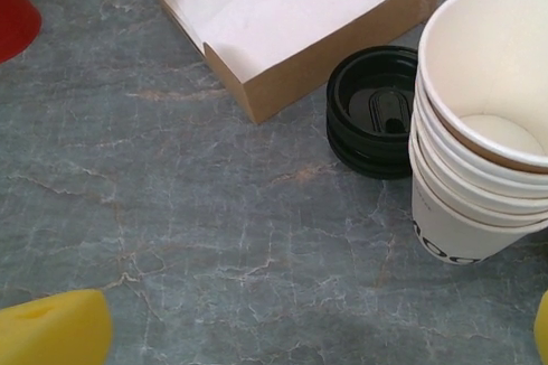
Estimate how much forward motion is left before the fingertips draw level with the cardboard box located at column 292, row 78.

0.270 metres

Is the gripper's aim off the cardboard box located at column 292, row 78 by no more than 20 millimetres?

No

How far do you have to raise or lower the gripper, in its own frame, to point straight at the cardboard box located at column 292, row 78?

Down 0.033 metres

